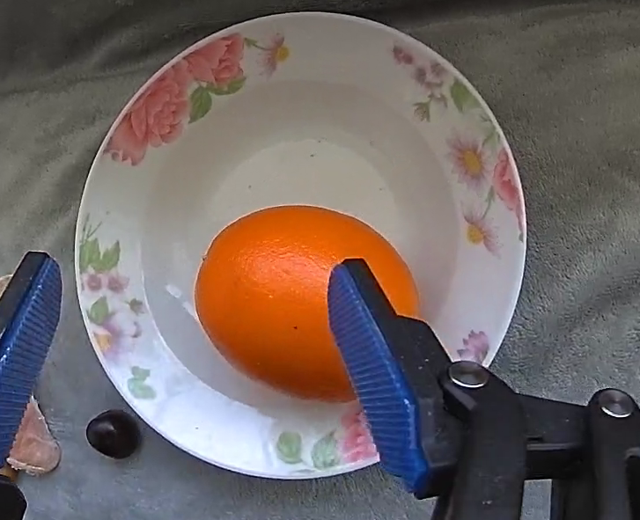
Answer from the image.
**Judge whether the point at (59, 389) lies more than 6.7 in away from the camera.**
Yes

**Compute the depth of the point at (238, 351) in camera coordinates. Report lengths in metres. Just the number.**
0.173

